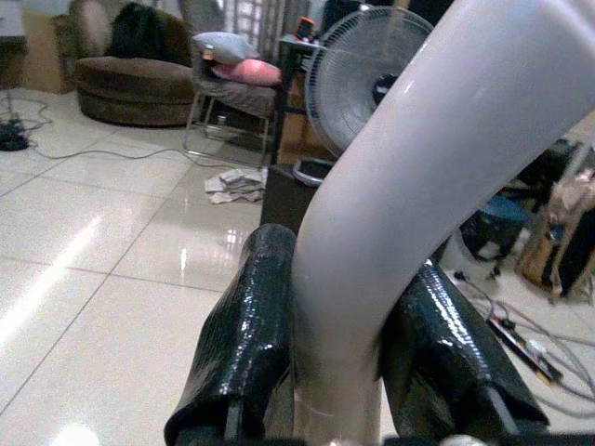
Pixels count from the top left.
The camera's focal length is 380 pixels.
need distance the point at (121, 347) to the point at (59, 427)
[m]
0.189 m

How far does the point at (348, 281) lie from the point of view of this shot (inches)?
2.5 in

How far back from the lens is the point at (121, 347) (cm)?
85.4 cm

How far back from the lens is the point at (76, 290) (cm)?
97.8 cm

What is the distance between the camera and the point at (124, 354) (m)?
0.841 m

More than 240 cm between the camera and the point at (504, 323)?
nope

